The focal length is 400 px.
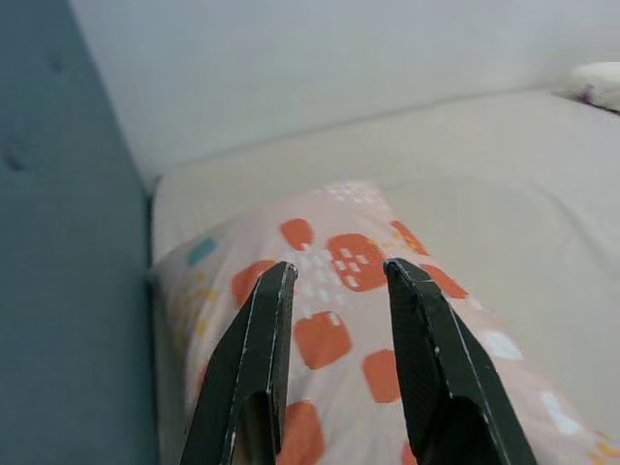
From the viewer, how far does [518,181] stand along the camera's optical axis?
772mm

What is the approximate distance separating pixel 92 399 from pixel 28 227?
156 millimetres

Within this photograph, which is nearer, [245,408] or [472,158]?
[245,408]

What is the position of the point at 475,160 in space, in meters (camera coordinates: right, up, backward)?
(0.332, 0.151, -0.816)

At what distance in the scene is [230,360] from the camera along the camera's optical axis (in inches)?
2.88

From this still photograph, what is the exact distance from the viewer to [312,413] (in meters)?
0.341

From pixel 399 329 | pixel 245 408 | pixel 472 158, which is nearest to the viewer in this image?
pixel 245 408

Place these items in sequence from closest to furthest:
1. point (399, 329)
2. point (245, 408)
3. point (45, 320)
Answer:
point (245, 408) < point (399, 329) < point (45, 320)

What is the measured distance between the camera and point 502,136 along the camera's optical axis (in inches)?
34.56

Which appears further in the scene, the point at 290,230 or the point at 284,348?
the point at 290,230

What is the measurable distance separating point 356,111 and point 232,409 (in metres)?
0.916

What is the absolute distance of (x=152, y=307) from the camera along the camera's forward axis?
22.73 inches

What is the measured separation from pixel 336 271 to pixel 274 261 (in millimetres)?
73

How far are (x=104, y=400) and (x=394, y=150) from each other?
69.4cm

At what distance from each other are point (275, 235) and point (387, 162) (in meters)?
0.412

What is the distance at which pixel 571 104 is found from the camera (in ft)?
3.221

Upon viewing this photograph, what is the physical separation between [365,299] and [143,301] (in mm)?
317

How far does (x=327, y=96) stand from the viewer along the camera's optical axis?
875 mm

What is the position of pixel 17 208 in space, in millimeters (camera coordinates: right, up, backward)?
(-220, 19, -294)

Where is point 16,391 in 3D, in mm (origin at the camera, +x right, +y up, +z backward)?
(-188, -100, -251)

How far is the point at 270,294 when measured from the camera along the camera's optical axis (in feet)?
0.294

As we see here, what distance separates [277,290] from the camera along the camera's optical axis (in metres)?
0.091

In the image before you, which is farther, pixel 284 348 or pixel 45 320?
pixel 45 320
